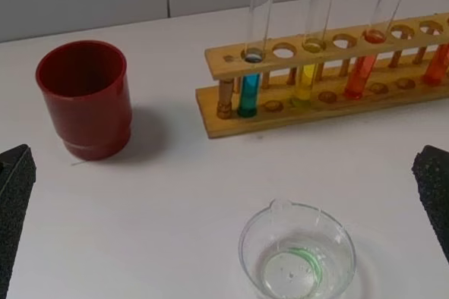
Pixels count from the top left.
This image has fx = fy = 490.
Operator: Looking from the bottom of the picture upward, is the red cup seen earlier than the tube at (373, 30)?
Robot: Yes.
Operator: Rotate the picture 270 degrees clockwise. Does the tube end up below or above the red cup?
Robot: Above.
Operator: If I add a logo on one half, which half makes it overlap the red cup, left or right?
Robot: Left.
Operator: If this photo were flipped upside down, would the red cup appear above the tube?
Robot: Yes.
